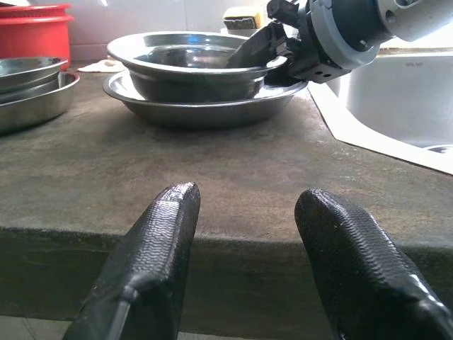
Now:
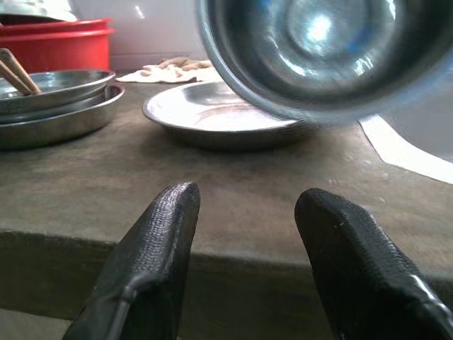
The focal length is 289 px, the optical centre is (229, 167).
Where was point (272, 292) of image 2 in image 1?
[216, 271]
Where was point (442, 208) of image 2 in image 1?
[384, 182]
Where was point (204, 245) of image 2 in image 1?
hidden
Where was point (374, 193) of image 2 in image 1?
[323, 170]
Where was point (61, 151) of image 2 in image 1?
[8, 142]
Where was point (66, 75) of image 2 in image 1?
[14, 63]
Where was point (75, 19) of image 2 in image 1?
[27, 4]
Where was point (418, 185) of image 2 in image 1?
[365, 162]
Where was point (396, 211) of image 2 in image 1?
[341, 186]
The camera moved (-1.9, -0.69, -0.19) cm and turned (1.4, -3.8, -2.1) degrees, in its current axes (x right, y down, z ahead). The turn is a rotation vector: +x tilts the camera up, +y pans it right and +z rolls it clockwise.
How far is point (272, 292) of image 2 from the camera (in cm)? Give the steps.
Match in image 1: (216, 271)
Lens distortion: small
Corrected for the turn = (216, 271) rotated by (-1.4, 3.8, 2.1) degrees = (231, 279)
Shift in x = 231 - 272 = -41 px
Pixels from centre = 231 - 229 = 2 px
Depth = (focal length × move right - pixels from centre × move ahead) / shift = (289 × (-1.9) - 2 × (-0.19)) / (-41) = (-549.1 - (-0.38)) / (-41) = -548.72 / (-41) = 13.4 cm
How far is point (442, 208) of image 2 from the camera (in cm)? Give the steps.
Match in image 1: (384, 182)
Lens distortion: small
Corrected for the turn = (384, 182) rotated by (-1.4, 3.8, 2.1) degrees = (409, 196)
Shift in x = 409 - 442 = -33 px
Pixels from centre = 409 - 229 = 180 px
Depth = (focal length × move right - pixels from centre × move ahead) / shift = (289 × (-1.9) - 180 × (-0.19)) / (-33) = (-549.1 - (-34.2)) / (-33) = -514.9 / (-33) = 15.6 cm
